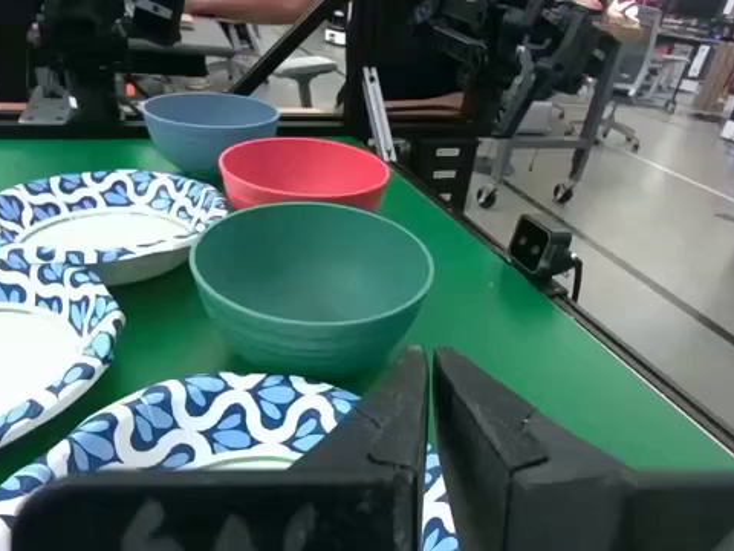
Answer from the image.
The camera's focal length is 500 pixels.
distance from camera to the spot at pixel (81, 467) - 8.1 inches
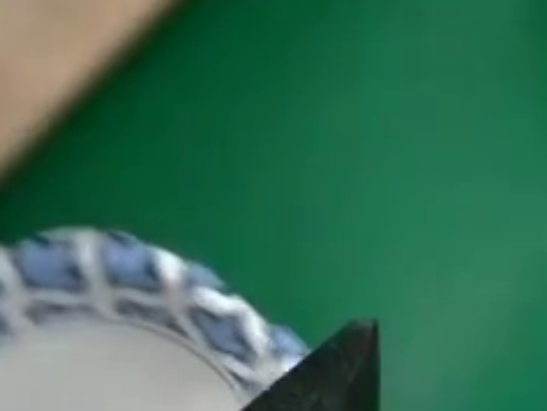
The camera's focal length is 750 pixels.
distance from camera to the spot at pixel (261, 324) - 10.6 inches
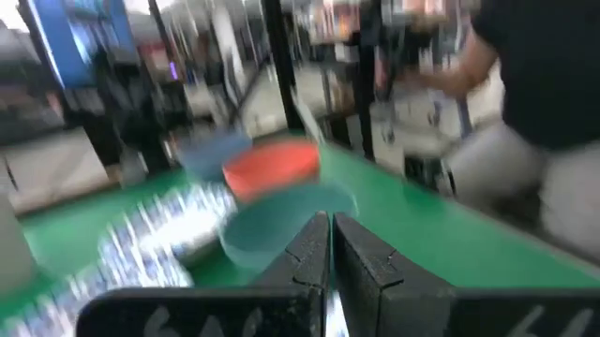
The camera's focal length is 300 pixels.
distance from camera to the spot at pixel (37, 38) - 31.3 inches
